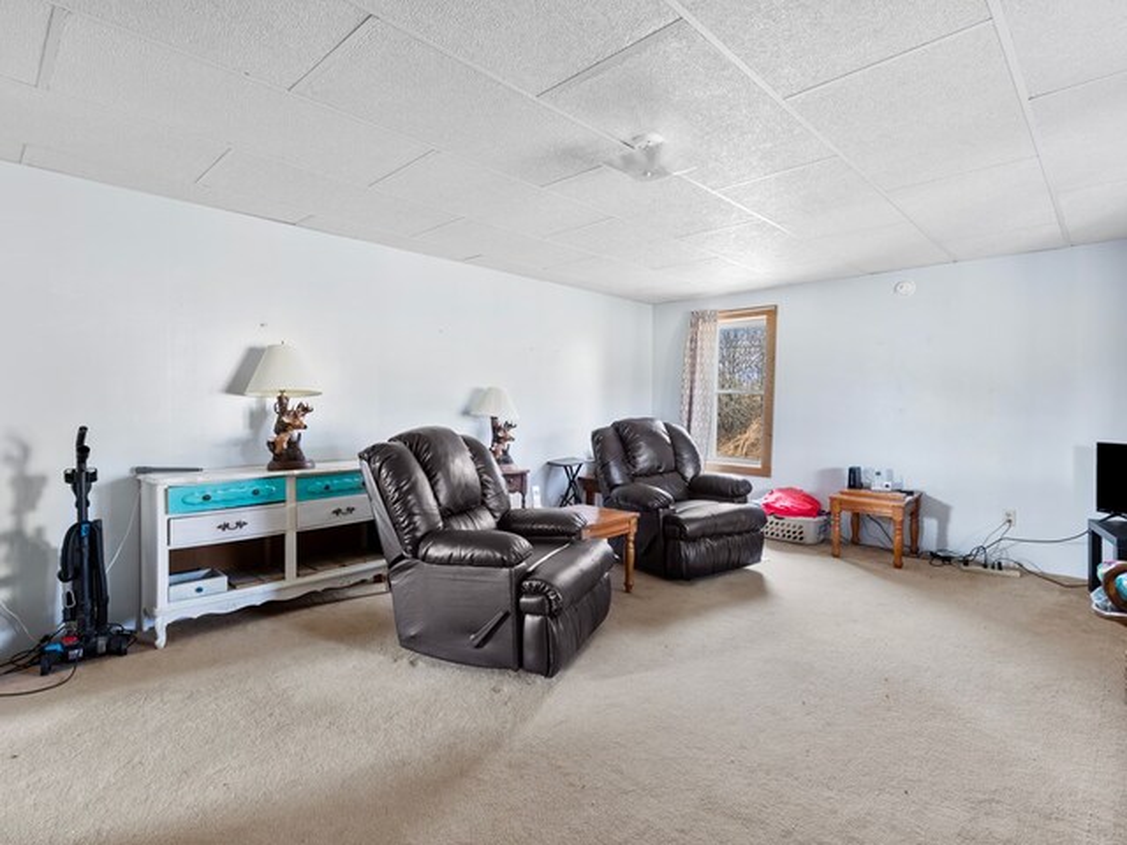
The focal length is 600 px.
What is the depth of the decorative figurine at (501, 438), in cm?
475.8
